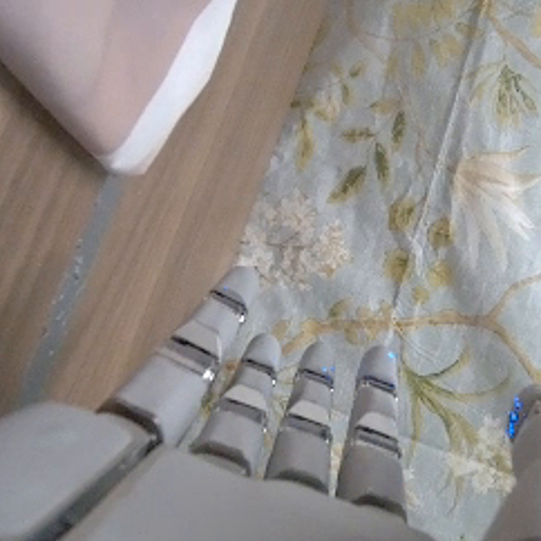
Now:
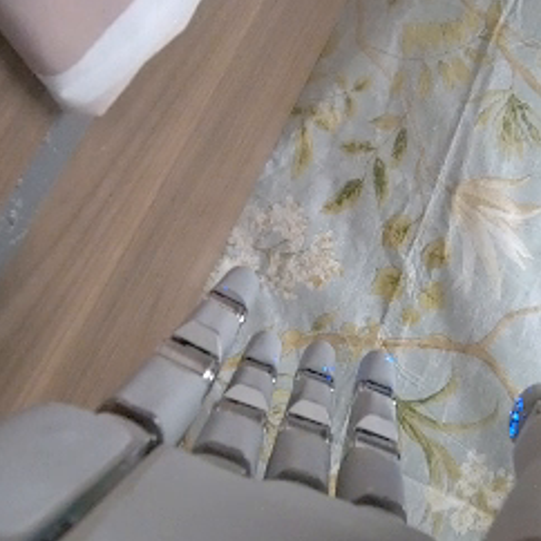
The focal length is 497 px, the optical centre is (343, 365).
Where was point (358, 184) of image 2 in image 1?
[361, 171]
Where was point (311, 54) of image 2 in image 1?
[305, 47]
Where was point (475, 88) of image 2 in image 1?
[468, 63]
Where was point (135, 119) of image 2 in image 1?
[162, 159]
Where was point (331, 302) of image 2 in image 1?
[345, 289]
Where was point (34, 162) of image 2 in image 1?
[90, 222]
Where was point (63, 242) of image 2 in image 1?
[113, 281]
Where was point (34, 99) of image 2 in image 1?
[87, 170]
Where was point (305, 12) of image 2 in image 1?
[297, 10]
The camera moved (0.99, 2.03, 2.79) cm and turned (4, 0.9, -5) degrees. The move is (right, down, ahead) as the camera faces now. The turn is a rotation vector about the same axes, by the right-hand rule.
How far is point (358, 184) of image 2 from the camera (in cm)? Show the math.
Match in image 1: (361, 171)
Lens distortion: small, but non-square pixels can throw off triangulation
Estimated depth ≈ 49.1 cm
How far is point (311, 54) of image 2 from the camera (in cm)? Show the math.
Match in image 1: (305, 47)
Lens distortion: small, but non-square pixels can throw off triangulation
Estimated depth ≈ 48.3 cm
